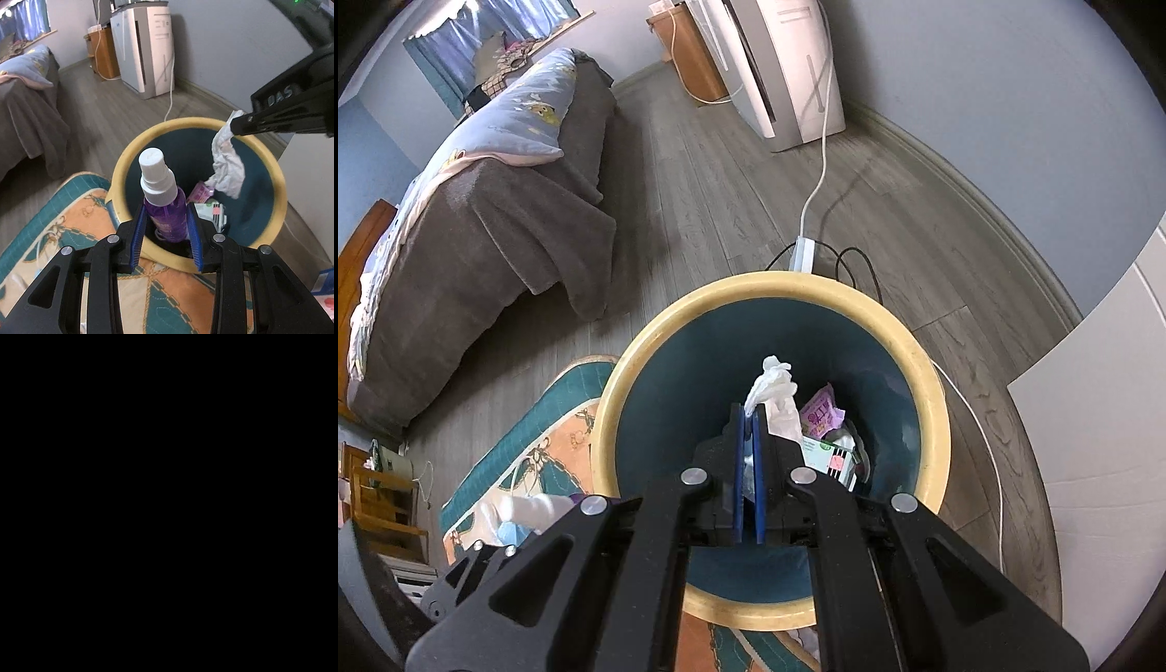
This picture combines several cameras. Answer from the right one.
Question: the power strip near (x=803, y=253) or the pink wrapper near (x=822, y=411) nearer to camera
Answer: The pink wrapper

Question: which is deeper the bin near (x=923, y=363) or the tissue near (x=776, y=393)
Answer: The bin

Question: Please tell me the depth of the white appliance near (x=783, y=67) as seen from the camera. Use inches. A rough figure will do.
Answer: 22 inches

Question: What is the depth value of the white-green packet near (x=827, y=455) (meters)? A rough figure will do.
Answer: 0.32 meters

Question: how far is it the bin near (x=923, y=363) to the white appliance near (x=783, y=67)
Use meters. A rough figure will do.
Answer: 0.75 meters

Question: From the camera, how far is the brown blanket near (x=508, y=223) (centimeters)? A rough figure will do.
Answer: 46 centimeters

